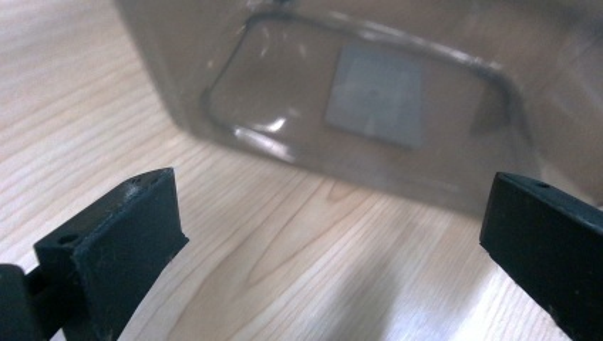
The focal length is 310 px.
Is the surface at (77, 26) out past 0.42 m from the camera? no
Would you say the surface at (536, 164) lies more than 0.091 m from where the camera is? yes
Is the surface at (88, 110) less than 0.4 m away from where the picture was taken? yes
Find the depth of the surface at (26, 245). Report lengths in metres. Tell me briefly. It's roughly 0.111 m from the lens.
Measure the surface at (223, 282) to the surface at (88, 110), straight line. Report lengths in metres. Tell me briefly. It's about 0.104 m.
